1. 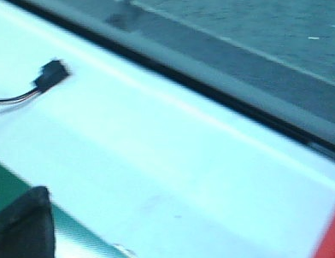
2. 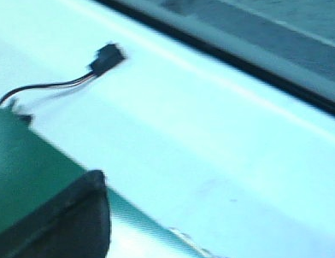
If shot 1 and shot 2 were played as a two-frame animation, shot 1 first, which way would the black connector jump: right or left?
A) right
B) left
A
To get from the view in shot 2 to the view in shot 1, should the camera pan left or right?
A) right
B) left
A
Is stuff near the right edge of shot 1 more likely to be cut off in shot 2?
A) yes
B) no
A
